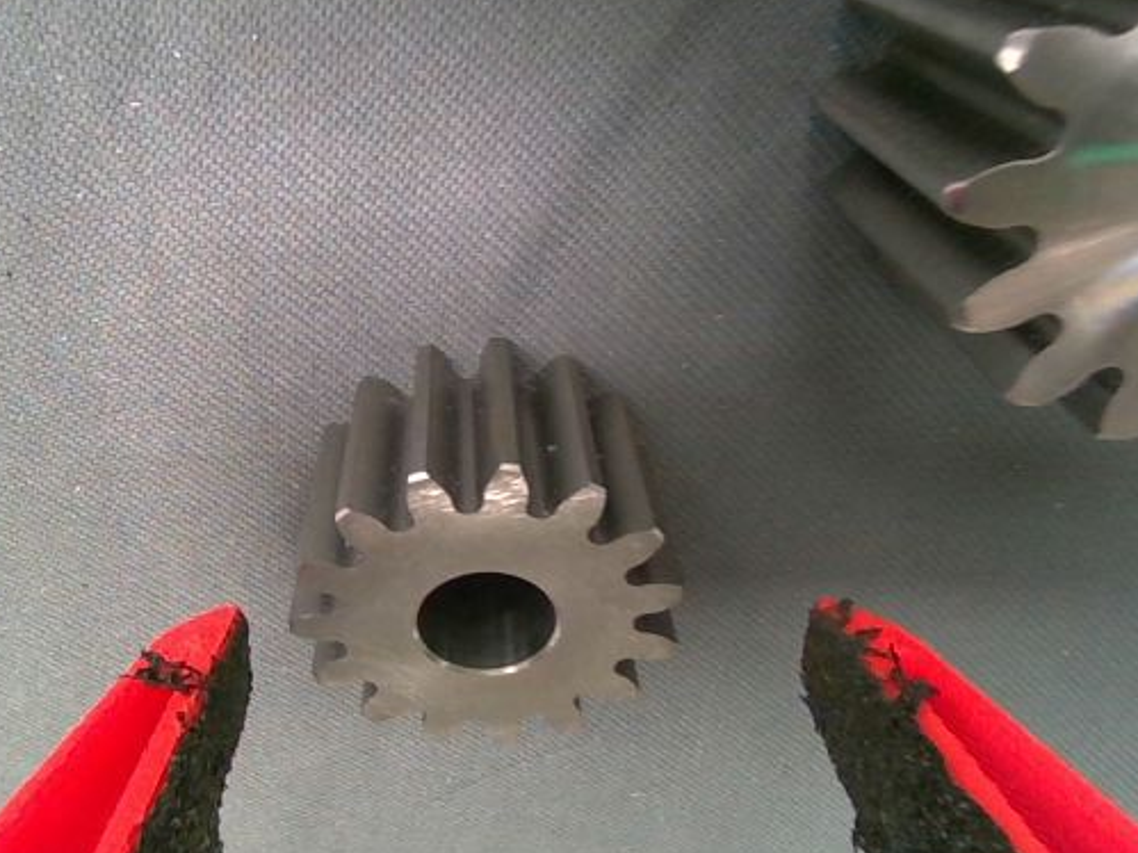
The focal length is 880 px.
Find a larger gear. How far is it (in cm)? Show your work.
Location: (482, 566)
Opposite edges: (308, 515), (665, 563)
Apparent size = sqrt((665 - 308)^2 + (563 - 515)^2) = 360 px
Physical size: about 3.7 cm
Distance from the camera = focal length * physical size / apparent size = 880 * 3.7 / 360 = 9.0 cm
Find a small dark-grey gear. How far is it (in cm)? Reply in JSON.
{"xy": [1009, 188], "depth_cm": 6.1}
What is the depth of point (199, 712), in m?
0.075
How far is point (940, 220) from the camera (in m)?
0.073
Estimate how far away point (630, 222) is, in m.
0.094
